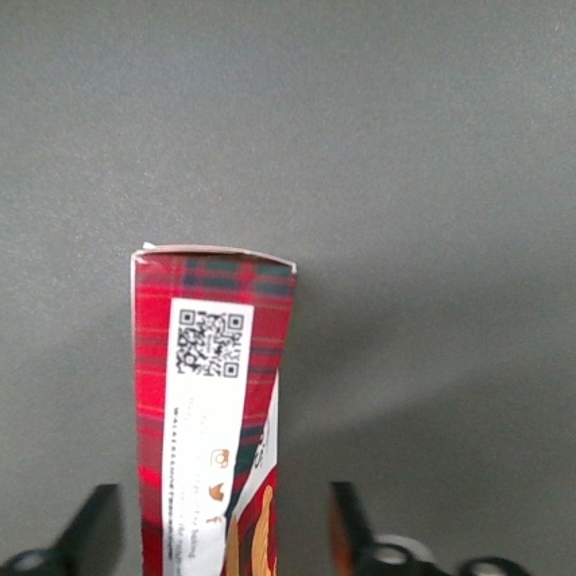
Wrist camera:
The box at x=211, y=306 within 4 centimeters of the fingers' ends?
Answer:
No
